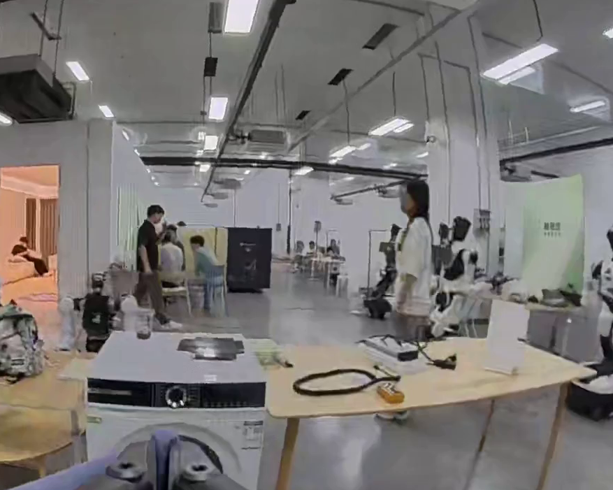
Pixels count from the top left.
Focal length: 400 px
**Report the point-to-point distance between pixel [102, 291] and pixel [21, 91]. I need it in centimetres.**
356

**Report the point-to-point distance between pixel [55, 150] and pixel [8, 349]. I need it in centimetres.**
517

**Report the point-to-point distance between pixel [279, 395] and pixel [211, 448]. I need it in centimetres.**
30

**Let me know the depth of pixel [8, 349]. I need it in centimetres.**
111

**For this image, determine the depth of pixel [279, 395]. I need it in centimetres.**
133

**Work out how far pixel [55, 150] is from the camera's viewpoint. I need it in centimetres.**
510

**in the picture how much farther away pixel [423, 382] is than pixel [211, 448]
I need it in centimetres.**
42

